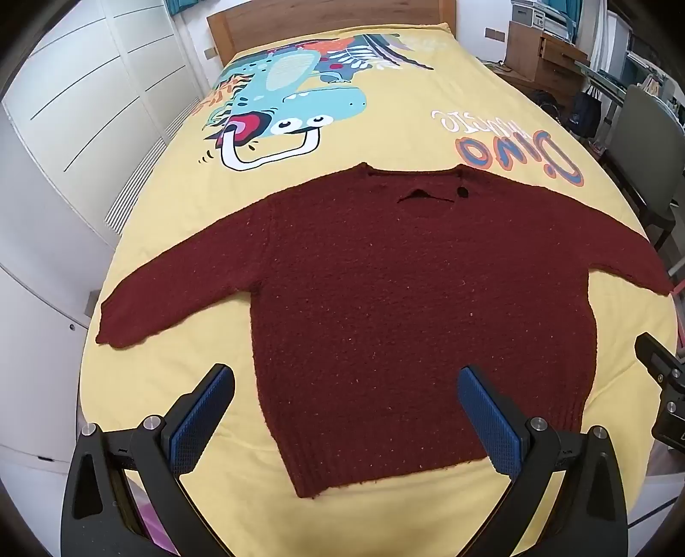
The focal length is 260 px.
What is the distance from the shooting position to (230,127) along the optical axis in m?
0.619

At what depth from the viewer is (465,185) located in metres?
0.393

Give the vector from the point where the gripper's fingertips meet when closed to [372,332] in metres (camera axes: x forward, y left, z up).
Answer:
(0.187, -0.033, -0.017)

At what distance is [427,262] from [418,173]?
0.181 meters

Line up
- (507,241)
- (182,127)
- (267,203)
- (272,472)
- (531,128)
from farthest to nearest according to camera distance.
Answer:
(182,127) > (531,128) > (267,203) > (507,241) > (272,472)

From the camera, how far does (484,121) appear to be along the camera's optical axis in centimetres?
52.4

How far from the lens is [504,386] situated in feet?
0.862

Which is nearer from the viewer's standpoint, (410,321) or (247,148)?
(410,321)

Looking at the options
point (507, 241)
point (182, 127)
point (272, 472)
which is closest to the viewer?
point (272, 472)

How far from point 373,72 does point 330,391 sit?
3.544 ft

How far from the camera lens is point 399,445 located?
0.855 ft

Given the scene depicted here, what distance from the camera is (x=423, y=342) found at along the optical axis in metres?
0.303

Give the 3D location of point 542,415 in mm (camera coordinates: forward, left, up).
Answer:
(238, -252, -159)

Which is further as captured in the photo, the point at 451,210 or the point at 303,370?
the point at 451,210

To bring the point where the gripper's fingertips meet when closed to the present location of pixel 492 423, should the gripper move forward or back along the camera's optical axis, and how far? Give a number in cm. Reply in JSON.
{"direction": "back", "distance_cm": 5.8}

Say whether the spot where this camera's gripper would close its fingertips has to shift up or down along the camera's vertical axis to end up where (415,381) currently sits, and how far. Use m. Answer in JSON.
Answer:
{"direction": "down", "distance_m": 0.071}

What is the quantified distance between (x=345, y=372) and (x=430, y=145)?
1.529ft

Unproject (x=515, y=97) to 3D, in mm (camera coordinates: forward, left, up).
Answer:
(649, -659, 747)

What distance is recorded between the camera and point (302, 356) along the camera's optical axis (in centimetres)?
31.5

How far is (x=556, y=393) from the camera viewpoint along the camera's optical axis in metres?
0.245

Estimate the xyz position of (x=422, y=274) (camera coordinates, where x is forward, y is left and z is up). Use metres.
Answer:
(0.340, -0.102, 0.021)

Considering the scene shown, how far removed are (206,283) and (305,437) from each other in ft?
0.884

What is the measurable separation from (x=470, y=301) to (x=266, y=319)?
0.881 feet

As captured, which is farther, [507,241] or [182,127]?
[182,127]

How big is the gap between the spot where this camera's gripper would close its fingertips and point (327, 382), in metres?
0.186

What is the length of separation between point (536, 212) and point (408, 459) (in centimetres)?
42.8

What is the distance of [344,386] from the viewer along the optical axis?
0.971 feet
